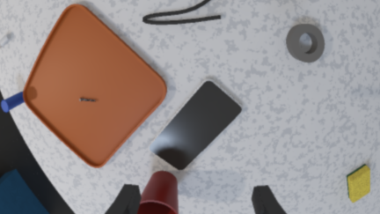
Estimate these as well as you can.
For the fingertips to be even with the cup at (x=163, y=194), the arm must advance 13.4 centimeters.
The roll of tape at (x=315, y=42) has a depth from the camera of 26.0 centimeters.
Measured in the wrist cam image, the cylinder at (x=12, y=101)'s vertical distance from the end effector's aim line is 2.4 centimeters up.
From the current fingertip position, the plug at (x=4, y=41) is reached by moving 37.5 centimeters to the left, 14.4 centimeters up and 19.7 centimeters forward.
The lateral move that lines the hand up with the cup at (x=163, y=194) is 5.2 centimeters to the left.
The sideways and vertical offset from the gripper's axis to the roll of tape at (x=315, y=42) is 17.8 centimeters to the right and 10.2 centimeters up.
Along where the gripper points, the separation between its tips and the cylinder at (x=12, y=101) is 17.1 centimeters.
